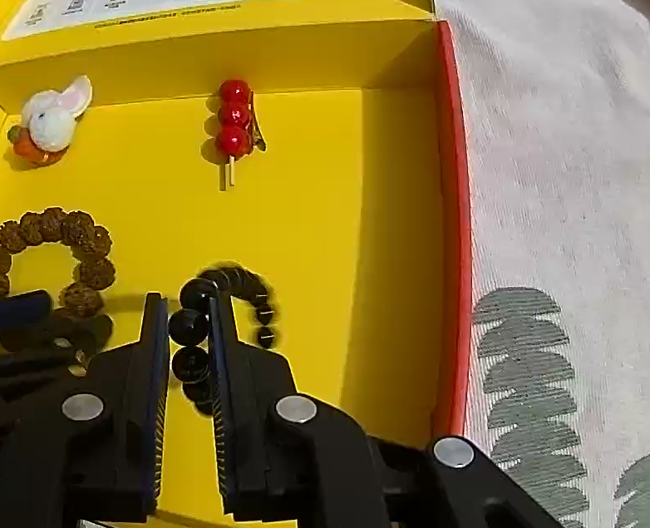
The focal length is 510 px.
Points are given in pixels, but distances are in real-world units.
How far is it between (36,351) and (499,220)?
23.2 cm

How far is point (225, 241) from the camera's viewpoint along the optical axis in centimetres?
27.0

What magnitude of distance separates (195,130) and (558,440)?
0.884 feet

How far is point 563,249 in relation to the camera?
253 mm

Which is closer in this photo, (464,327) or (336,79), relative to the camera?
(464,327)

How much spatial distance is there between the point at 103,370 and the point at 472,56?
0.282 m

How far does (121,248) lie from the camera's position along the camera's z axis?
277 millimetres

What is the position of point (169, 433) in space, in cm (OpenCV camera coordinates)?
(-7.2, 8.6, 23.7)

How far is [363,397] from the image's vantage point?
0.233 meters

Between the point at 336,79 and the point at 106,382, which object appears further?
the point at 336,79

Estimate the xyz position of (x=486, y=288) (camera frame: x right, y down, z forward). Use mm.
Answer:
(81, 14, 248)

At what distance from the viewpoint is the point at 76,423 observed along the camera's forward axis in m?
0.070

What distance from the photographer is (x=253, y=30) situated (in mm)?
260

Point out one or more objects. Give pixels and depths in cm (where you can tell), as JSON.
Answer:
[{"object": "black bracelet", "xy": [190, 327]}, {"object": "bed", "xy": [569, 180], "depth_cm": 26.3}]

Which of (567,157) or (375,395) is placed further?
(567,157)

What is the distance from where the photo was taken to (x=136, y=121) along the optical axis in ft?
1.016

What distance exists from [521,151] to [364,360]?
0.468 feet

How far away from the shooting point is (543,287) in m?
0.247
